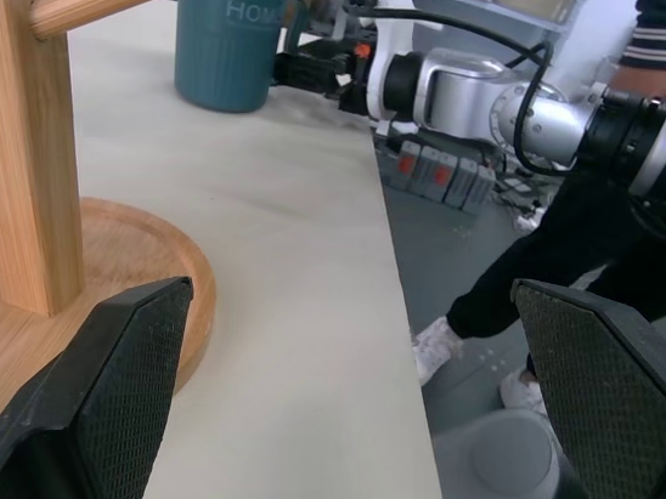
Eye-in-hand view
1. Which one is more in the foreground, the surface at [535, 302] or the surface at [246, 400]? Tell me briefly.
The surface at [535, 302] is the nearer one.
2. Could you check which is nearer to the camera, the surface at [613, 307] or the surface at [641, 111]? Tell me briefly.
Closer: the surface at [613, 307]
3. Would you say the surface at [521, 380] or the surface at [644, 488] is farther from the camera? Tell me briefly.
The surface at [521, 380] lies farther out.
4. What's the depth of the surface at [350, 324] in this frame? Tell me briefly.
Close to 0.228 metres.
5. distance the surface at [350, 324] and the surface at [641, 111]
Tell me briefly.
Roughly 0.244 metres in a straight line.
